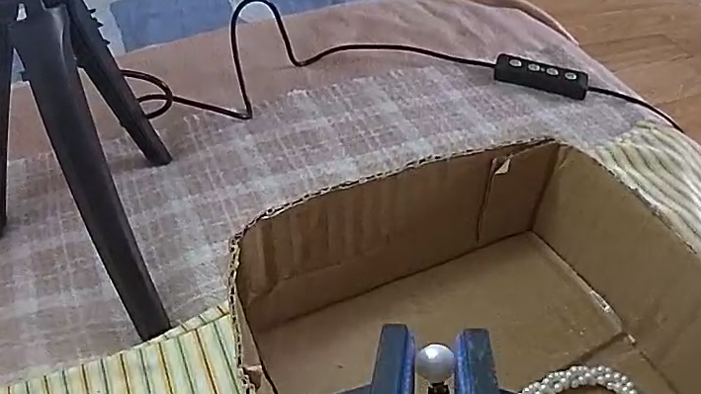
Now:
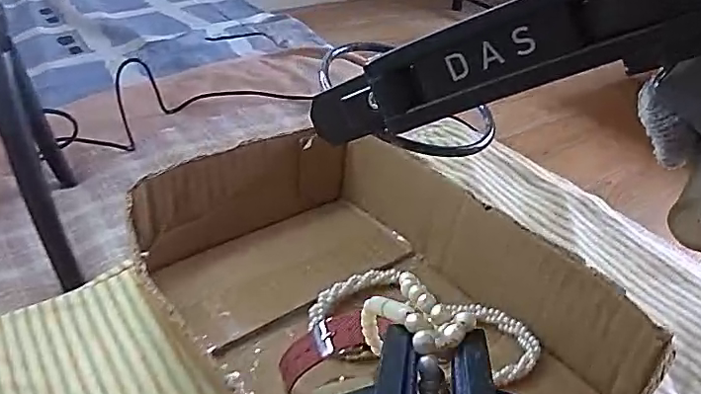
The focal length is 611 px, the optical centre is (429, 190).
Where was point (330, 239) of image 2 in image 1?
[516, 302]
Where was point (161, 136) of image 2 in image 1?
[288, 102]
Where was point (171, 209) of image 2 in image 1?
[298, 254]
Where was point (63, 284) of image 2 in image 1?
[138, 327]
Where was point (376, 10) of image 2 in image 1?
out of view
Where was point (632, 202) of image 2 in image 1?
out of view
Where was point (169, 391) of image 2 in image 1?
out of view
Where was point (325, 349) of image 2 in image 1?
out of view
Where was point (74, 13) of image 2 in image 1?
out of view
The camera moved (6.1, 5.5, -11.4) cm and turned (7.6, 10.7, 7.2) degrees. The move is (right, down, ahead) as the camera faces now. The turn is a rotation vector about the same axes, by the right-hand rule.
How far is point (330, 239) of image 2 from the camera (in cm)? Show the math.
In image 1: (516, 302)
Lens distortion: small
Without the rotation = (516, 302) rotated by (-7.6, -10.7, -7.2) degrees = (421, 382)
Disparity in y = 382 - 239 = 143 px
Pixels from centre = 382 - 190 = 192 px
Depth = (focal length * move down - pixels from centre * move ahead) / disparity = (611 * 5.5 - 192 * (-11.4)) / 143 = (3360.5 - (-2188.8)) / 143 = 5549.3 / 143 = 38.8 cm
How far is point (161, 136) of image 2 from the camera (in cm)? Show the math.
In image 1: (288, 102)
Lens distortion: too large to triangulate
Estimated depth ≈ 48.5 cm
